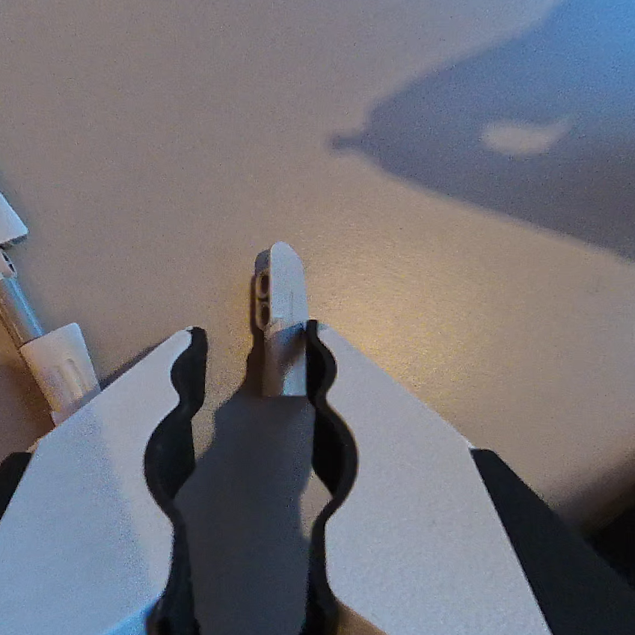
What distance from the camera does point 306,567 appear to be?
15.5 centimetres

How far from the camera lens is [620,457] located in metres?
0.174

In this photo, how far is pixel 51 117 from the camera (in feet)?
0.501

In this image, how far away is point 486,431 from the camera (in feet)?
0.549

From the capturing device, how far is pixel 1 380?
14.3 cm
